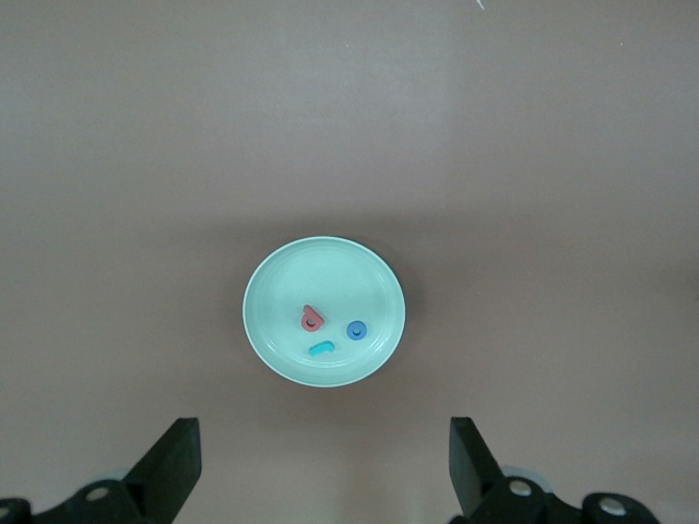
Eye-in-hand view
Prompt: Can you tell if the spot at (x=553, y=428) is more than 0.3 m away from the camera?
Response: Yes.

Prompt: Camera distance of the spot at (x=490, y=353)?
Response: 0.565 m.

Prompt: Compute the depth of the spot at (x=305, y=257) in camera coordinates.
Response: 0.518 m.

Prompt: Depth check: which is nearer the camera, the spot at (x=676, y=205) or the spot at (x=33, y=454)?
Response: The spot at (x=676, y=205).

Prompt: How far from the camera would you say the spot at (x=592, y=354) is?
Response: 0.569 m.

